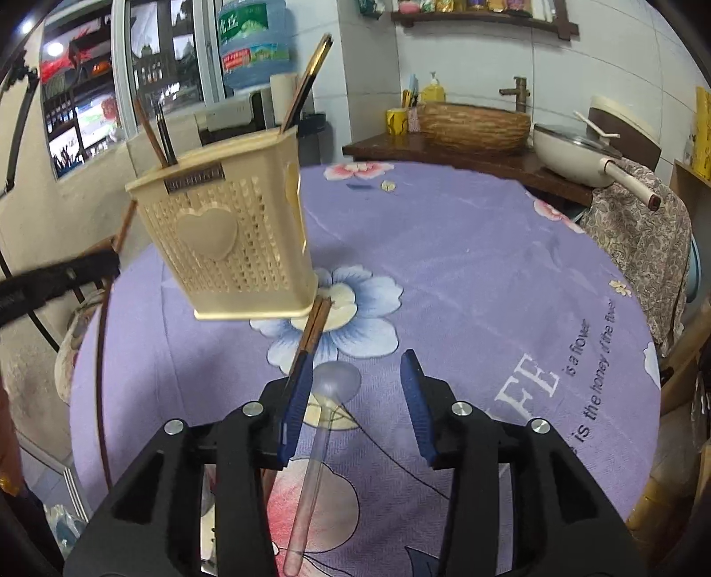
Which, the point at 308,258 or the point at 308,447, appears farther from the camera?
the point at 308,258

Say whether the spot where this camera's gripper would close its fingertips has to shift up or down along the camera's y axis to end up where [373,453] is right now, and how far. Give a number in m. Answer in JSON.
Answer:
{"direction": "down", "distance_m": 0.068}

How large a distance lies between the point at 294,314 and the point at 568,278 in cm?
30.7

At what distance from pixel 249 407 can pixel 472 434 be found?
0.067 metres

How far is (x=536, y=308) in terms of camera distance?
0.218 metres

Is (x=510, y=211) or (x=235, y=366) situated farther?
(x=510, y=211)

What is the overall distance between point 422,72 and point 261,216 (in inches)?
46.74

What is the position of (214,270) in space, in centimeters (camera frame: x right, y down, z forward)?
(-12.1, -1.4, 21.4)

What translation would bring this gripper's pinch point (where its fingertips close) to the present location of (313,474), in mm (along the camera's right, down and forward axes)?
(-27, 81, 11)

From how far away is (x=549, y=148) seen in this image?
1.644ft

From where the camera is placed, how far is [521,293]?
0.771 ft

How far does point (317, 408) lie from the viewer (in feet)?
0.583

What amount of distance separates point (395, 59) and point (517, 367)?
1.281 m

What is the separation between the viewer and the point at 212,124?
802 millimetres

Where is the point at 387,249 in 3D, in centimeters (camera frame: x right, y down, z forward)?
(3.8, -4.4, 31.9)

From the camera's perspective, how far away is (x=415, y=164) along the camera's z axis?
0.583 metres

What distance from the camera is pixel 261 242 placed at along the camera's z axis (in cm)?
19.8

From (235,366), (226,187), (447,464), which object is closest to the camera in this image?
(447,464)

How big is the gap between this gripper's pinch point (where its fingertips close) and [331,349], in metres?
0.091

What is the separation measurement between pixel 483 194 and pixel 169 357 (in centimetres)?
50.6

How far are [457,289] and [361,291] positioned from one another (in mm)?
94

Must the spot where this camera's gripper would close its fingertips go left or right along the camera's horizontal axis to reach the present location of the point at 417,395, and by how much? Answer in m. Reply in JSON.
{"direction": "right", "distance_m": 0.021}

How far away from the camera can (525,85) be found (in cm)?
63.9

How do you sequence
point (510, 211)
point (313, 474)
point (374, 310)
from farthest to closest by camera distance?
point (510, 211) > point (374, 310) > point (313, 474)

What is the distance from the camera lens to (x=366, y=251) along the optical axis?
32.0cm

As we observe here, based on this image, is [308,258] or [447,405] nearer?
[447,405]

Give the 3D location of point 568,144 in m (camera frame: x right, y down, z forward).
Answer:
(0.518, -0.346, 0.443)
